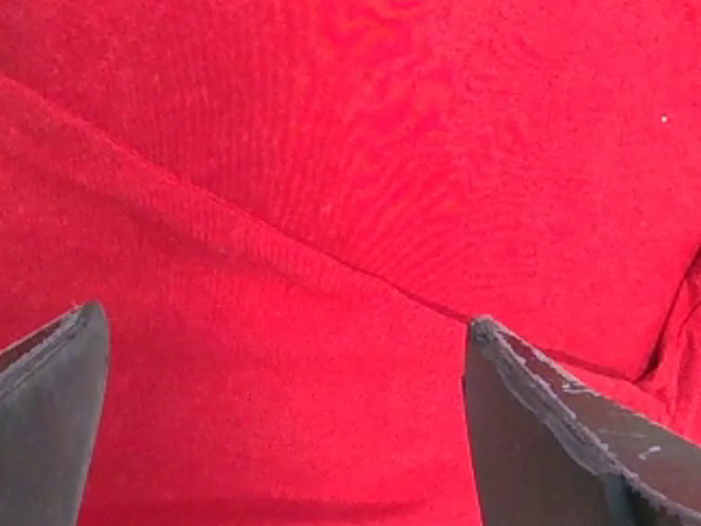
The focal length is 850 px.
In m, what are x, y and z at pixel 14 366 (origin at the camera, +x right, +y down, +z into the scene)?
(-0.045, 0.014, 0.111)

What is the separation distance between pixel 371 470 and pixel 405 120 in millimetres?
142

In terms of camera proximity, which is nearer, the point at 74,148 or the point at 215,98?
the point at 74,148

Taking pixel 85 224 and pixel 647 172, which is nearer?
pixel 85 224

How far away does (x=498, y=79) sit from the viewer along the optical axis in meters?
0.357

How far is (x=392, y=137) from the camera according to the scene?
0.332 metres

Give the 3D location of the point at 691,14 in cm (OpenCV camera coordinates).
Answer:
(16.9, -12.4, 42.0)

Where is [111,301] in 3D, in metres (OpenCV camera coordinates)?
(-0.080, 0.013, 0.279)

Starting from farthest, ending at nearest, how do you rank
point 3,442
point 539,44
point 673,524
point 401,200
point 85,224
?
point 539,44 → point 401,200 → point 85,224 → point 3,442 → point 673,524

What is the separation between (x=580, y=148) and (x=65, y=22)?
0.238 meters

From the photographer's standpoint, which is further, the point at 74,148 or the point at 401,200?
the point at 401,200

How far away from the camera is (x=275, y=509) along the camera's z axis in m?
0.327

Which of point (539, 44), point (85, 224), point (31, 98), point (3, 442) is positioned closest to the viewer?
point (3, 442)

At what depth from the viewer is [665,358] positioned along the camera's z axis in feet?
1.448

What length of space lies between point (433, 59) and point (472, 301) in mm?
105

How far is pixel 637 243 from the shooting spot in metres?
0.424

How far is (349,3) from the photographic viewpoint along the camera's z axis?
31.1 cm

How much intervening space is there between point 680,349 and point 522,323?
113 mm

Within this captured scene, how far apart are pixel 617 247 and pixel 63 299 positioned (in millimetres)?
267

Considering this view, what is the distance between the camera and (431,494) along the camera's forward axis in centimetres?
36.9

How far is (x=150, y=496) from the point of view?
29.8cm

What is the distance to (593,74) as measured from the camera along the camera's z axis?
38.9 cm

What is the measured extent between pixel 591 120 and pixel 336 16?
5.73 inches
